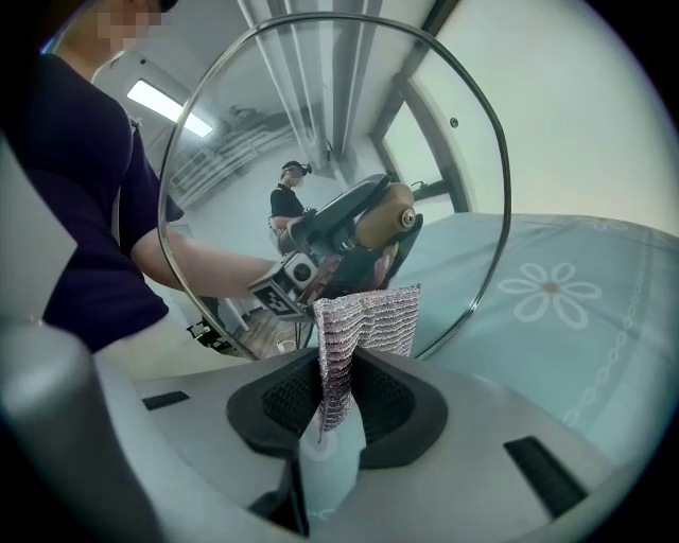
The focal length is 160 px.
A string stretched from the spot at pixel (338, 285) to the spot at pixel (250, 235) would measure 317.8 cm.
The depth of the spot at pixel (469, 265) exceeds that of the spot at pixel (468, 336) by 12.0 cm.
In the comparison between the knob at (384, 216) and the grey striped scrubbing cloth at (366, 329), the closer to the camera is the grey striped scrubbing cloth.
Judging by eye, the spot at pixel (439, 351) is 15.5 cm from the camera.
The camera depth at the spot at pixel (413, 149) is 119.2 cm.
Comparing the spot at pixel (250, 235) with the spot at pixel (338, 285), the nearer to the camera is the spot at pixel (338, 285).
The distance between the lens and the spot at pixel (358, 349) is 9.6 cm.
